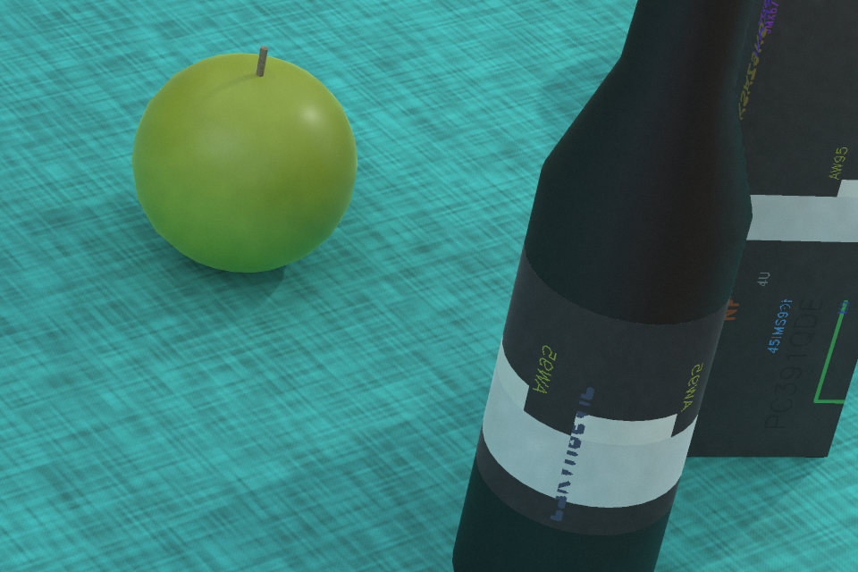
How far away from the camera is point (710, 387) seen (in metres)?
1.002

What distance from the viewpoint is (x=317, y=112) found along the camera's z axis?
1030 mm

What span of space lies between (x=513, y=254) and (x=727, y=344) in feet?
0.414

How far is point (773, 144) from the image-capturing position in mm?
950

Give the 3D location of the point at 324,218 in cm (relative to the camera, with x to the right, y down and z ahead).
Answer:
(-3.4, -2.2, 103.4)

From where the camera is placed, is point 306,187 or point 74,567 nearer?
point 74,567

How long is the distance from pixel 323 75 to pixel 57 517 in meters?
0.285

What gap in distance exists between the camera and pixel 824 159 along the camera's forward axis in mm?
958

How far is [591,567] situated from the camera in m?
0.918

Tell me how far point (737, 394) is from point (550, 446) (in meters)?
0.126

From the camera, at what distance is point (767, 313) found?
98.9 centimetres

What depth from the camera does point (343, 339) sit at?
103.8 cm

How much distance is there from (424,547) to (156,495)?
8.2cm

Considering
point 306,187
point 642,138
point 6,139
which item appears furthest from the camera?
point 6,139

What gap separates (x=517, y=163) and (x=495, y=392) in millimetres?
246

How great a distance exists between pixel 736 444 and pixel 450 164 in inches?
6.98

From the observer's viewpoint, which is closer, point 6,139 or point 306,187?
point 306,187

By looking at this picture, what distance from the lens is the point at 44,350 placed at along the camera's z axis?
3.296 ft

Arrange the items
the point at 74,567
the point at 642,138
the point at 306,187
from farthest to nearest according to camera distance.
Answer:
the point at 306,187 → the point at 74,567 → the point at 642,138

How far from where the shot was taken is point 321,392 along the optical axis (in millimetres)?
1012

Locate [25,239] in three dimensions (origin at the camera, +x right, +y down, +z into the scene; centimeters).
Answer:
(-13.4, -1.6, 105.3)

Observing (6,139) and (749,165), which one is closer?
(749,165)

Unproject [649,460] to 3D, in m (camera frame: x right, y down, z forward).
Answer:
(0.062, 0.049, 0.900)
